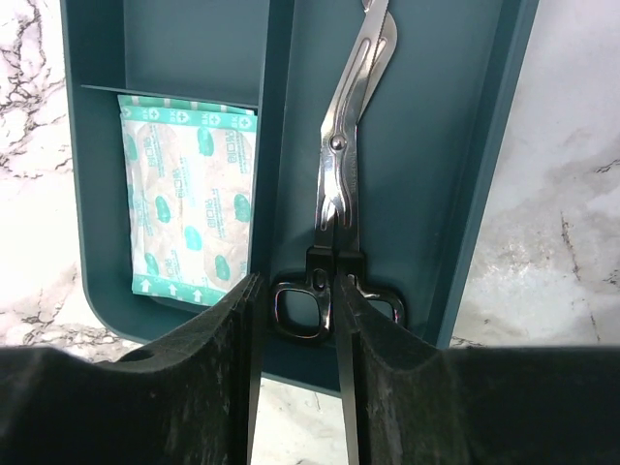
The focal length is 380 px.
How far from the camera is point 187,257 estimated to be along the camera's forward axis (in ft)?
0.588

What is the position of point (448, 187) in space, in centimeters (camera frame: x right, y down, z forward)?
(5.1, -1.8, 14.4)

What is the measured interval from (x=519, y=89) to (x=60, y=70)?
19.6 centimetres

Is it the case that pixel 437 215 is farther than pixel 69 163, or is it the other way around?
pixel 69 163

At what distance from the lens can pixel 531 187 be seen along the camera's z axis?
14.0 centimetres

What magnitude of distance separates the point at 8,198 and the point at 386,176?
20.1 cm

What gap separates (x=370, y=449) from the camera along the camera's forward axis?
6.8 centimetres

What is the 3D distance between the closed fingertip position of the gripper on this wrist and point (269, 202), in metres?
0.035

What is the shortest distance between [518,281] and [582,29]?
9.1cm

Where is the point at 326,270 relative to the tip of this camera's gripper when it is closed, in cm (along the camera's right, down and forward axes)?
(1.2, -0.5, 1.0)

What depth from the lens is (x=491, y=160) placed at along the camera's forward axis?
12.0 centimetres

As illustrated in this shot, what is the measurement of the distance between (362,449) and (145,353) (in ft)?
0.153

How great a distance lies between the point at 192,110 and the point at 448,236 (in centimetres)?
11.5

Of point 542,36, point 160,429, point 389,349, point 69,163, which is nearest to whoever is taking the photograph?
point 160,429

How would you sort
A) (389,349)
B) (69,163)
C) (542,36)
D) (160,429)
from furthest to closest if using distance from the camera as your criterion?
(69,163) → (542,36) → (389,349) → (160,429)

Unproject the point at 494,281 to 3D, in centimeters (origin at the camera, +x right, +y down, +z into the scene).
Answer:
(7.4, 1.9, 15.3)

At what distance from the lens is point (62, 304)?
0.215 meters

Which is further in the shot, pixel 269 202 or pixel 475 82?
pixel 269 202

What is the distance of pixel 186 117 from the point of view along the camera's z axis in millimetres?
158

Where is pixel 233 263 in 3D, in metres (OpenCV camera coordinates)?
(-0.036, 0.013, 0.174)

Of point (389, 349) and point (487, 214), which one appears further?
point (487, 214)

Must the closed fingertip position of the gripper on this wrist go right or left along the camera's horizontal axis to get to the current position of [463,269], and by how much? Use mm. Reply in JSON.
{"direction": "right", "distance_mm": 59}

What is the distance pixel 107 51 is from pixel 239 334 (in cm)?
12.8

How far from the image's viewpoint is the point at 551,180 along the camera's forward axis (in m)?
0.138

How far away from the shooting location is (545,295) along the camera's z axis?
0.150 metres

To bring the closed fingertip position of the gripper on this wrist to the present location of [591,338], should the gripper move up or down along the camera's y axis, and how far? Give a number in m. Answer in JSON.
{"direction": "down", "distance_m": 0.022}

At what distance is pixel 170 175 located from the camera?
0.168 m
